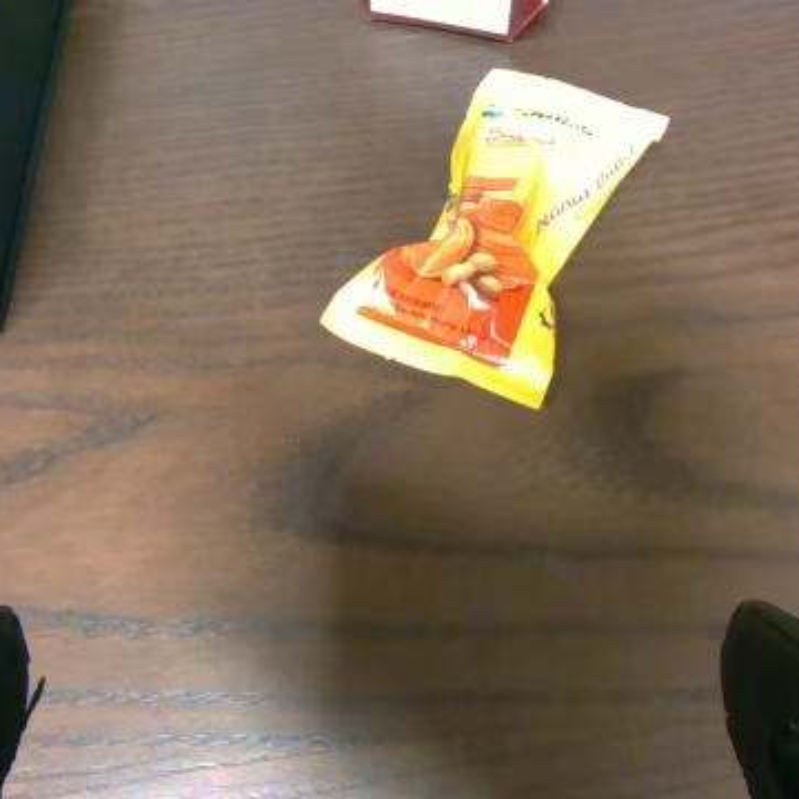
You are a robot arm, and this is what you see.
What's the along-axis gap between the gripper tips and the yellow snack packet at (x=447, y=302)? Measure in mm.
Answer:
Approximately 118 millimetres
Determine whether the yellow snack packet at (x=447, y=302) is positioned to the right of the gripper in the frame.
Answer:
Yes
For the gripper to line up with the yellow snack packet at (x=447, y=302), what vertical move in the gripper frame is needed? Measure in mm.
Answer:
13 millimetres up
